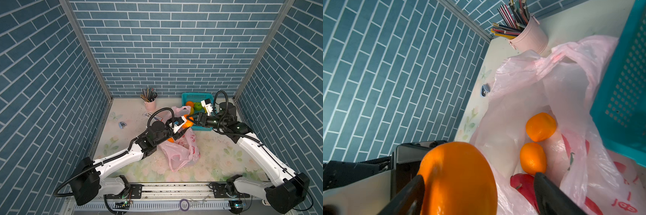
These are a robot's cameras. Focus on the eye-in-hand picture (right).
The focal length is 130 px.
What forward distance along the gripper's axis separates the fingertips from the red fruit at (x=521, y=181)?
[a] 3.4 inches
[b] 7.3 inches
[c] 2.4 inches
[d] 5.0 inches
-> d
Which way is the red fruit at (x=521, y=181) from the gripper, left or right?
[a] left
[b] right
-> b
